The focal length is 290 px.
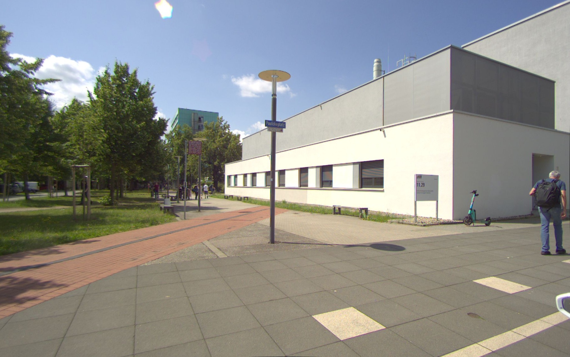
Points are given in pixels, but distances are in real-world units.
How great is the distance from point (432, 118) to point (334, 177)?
768cm

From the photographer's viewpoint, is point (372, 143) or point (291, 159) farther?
point (291, 159)

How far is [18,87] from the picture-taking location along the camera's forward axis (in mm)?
12451

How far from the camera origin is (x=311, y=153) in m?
21.9

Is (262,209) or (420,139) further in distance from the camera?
(262,209)

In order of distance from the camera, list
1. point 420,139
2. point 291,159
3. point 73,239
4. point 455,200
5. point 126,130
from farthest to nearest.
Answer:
1. point 291,159
2. point 126,130
3. point 420,139
4. point 455,200
5. point 73,239

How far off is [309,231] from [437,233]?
3789 millimetres

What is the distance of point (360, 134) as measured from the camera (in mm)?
17014

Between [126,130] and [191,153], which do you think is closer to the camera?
[191,153]

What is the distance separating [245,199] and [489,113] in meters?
19.7

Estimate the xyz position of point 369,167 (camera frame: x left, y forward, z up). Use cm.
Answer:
(-470, 1664, 75)

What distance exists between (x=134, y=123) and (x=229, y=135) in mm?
44960

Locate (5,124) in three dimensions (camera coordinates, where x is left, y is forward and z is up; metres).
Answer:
(10.17, 10.57, 1.95)

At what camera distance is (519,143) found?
14.5 m

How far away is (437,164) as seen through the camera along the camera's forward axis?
1259 centimetres

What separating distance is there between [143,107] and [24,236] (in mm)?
12724

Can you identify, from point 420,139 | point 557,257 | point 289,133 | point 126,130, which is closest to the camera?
point 557,257

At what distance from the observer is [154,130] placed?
61.1 ft

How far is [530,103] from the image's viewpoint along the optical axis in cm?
1799

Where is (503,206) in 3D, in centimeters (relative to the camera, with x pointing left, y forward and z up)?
(-1026, 1384, -117)

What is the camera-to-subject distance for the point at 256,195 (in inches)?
1250

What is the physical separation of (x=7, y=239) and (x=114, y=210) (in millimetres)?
8177

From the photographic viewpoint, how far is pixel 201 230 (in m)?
9.10
